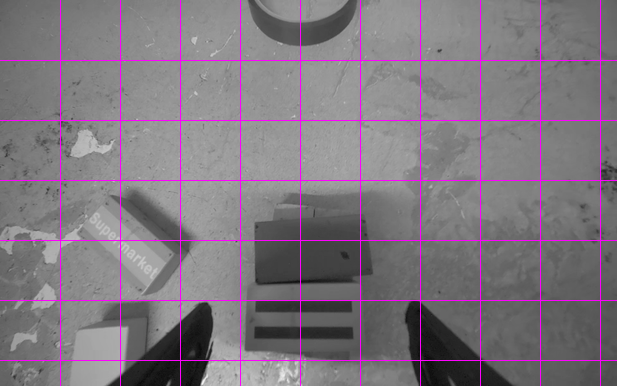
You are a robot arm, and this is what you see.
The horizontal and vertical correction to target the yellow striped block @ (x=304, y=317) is 0.1 centimeters left and 1.2 centimeters down.
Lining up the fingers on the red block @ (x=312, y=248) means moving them 0.4 centimeters right and 1.2 centimeters up.
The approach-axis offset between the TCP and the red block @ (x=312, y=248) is 2.7 centimeters.
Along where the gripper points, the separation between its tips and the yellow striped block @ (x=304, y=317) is 0.8 centimeters.
